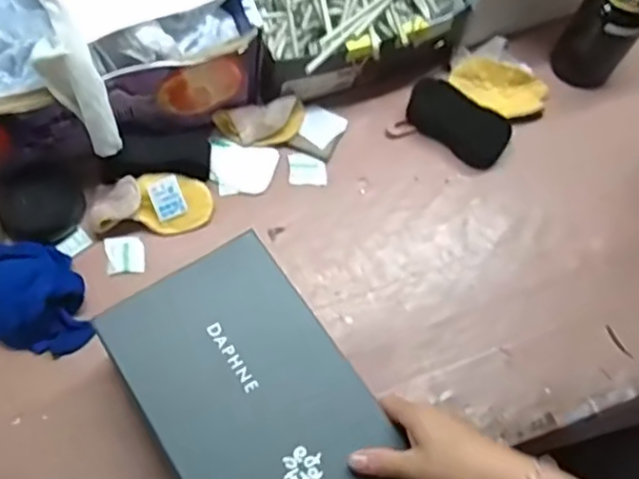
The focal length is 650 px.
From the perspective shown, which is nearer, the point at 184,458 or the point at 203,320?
the point at 184,458

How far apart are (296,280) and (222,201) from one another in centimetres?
12.9

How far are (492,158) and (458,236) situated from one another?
112 mm

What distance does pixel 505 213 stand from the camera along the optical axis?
2.596ft

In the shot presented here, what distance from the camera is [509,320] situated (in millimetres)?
745

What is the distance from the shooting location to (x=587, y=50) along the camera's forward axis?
85.5 centimetres

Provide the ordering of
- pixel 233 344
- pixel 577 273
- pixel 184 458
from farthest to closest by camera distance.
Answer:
pixel 577 273 → pixel 233 344 → pixel 184 458

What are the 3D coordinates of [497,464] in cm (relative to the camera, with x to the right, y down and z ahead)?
(12.3, 15.9, 47.5)

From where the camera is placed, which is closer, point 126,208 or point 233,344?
point 233,344

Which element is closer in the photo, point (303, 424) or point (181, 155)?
point (303, 424)

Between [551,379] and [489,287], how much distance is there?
0.382 ft

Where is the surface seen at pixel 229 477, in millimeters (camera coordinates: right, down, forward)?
(-77, 197, 526)

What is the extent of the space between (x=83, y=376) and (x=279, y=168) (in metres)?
0.329

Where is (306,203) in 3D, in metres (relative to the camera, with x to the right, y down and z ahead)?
(-0.019, -0.042, 0.766)

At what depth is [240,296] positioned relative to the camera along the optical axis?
600 mm

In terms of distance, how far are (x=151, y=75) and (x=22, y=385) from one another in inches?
13.68

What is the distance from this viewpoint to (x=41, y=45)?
1.931 feet

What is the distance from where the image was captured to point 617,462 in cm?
85.0

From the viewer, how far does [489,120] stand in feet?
2.644

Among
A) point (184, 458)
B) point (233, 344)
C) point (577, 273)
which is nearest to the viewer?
point (184, 458)

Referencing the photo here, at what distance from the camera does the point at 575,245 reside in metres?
0.784

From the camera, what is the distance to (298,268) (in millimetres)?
729

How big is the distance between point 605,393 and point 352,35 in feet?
1.533
